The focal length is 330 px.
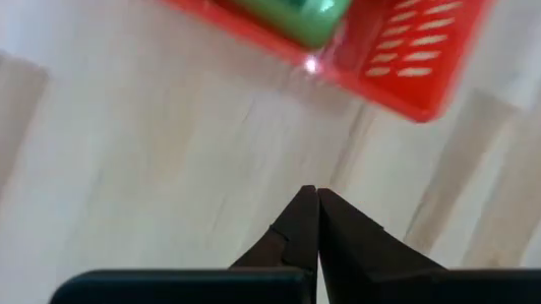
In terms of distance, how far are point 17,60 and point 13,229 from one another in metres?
0.081

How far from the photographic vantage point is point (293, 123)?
0.174 meters

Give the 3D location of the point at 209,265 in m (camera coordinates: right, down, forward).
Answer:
(-0.033, 0.063, 0.185)

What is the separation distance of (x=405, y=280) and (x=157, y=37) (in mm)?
148

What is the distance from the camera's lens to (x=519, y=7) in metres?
0.181

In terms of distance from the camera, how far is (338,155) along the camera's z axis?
0.186m

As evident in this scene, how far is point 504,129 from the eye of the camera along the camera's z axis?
0.200 m

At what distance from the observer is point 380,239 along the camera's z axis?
6.9cm

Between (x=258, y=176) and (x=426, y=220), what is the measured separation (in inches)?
4.52

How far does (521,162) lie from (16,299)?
11.92 inches

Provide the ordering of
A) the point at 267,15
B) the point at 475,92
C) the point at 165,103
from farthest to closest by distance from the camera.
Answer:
the point at 475,92 → the point at 165,103 → the point at 267,15

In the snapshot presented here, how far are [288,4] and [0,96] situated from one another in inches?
5.22

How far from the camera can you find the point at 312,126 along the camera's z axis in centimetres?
17.8

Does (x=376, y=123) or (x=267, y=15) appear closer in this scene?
(x=267, y=15)

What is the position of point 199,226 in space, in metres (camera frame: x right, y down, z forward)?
(-0.038, 0.040, 0.179)

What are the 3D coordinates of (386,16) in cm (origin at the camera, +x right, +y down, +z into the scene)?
(5.8, -6.7, 15.8)

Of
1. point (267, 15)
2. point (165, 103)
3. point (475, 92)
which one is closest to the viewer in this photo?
point (267, 15)

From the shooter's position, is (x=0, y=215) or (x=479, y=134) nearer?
(x=0, y=215)

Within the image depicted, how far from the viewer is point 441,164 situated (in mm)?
199

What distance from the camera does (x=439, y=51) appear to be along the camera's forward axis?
0.116 metres

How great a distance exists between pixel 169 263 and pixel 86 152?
0.235ft

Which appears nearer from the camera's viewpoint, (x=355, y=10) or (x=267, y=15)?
(x=267, y=15)

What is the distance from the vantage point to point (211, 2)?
14.9 centimetres
